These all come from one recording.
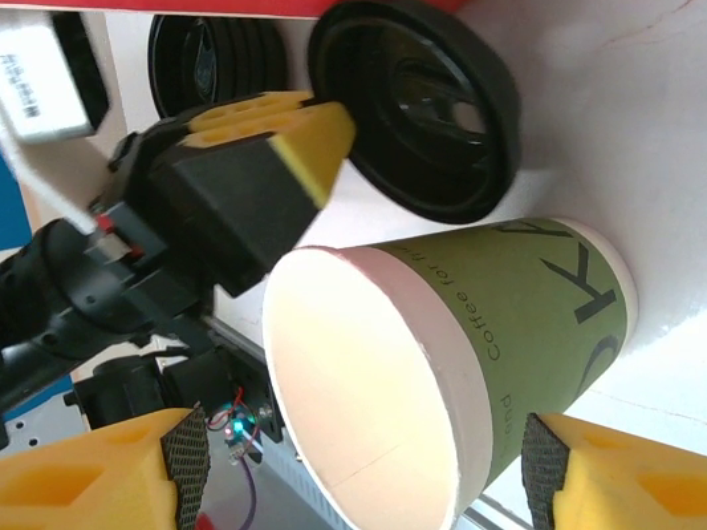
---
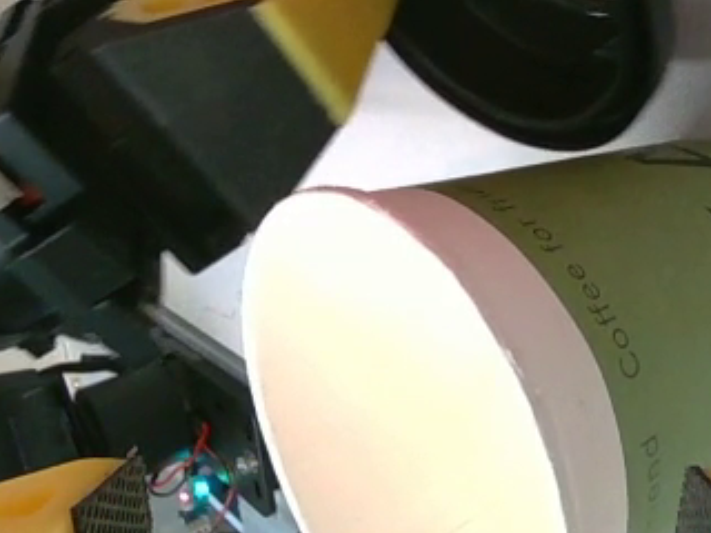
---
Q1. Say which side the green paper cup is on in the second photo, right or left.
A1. right

